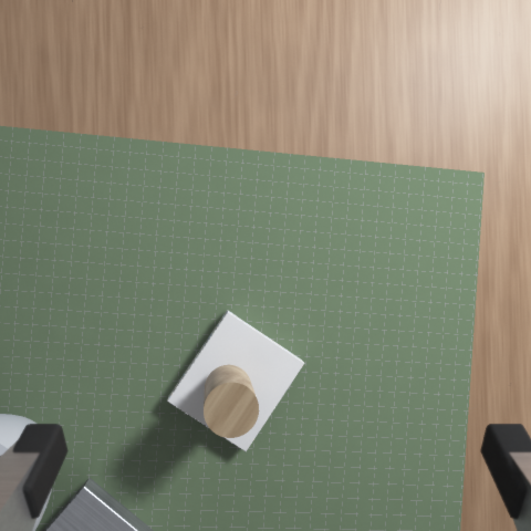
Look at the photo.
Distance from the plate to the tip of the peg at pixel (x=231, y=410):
5.3 cm
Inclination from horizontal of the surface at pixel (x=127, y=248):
0°
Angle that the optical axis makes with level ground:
84°
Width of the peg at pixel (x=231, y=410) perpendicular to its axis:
3.1 cm
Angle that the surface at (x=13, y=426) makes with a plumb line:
7°
